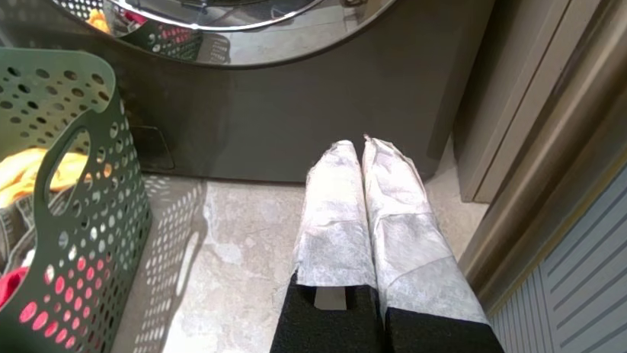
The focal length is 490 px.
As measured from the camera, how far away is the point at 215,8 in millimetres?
575

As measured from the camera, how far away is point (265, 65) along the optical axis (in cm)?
63.2

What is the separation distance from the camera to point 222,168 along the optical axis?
85.6cm

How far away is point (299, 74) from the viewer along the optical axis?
0.657 meters

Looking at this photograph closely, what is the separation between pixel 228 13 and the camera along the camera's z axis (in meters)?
0.576

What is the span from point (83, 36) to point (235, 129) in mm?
245

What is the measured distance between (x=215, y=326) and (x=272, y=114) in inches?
12.97

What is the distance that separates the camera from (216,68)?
0.652 metres

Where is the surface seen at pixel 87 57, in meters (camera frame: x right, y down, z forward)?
(-0.292, -0.153, 0.630)

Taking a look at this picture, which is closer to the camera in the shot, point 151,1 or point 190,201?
point 151,1

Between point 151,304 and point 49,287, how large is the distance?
25.8 cm

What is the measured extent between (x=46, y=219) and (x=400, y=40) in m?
0.447

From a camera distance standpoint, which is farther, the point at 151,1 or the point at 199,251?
the point at 199,251

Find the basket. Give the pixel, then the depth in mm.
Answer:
(81, 219), 560 mm

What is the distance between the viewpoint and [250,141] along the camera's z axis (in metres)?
0.787

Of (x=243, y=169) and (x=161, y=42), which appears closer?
(x=161, y=42)

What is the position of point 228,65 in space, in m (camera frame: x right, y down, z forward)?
(-0.109, -0.142, 0.631)

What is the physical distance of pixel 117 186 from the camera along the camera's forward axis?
644 mm
